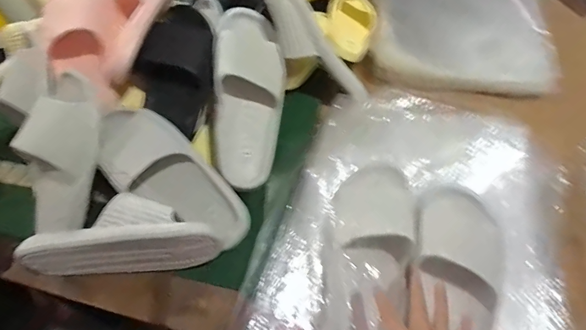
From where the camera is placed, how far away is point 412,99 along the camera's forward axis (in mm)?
690

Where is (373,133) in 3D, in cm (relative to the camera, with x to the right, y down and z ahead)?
(13.0, -5.1, 60.5)

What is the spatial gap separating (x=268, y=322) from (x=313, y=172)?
0.696ft

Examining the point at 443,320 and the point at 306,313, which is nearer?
the point at 443,320

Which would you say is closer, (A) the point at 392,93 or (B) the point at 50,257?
(B) the point at 50,257

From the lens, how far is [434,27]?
2.439ft

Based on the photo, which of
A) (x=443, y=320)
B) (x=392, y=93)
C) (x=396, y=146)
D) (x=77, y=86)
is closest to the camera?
(x=443, y=320)

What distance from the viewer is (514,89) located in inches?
25.24

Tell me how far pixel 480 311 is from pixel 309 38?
45.3 centimetres

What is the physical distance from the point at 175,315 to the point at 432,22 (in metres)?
0.697

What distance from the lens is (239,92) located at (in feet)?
1.884

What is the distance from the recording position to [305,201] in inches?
21.17

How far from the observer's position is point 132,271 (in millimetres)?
517

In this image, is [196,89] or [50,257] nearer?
[50,257]

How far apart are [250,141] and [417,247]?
292 mm

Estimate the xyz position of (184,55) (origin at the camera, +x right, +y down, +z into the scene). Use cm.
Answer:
(-17.5, -17.5, 60.3)

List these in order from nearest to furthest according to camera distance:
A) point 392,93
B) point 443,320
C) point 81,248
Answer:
point 443,320 < point 81,248 < point 392,93

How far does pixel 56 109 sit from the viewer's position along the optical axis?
20.00 inches

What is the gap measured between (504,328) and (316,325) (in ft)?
0.722

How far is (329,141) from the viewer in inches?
23.28

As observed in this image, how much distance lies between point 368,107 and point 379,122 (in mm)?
35

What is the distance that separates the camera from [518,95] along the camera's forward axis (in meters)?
0.649

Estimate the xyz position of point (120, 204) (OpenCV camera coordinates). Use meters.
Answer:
(-0.211, 0.049, 0.458)
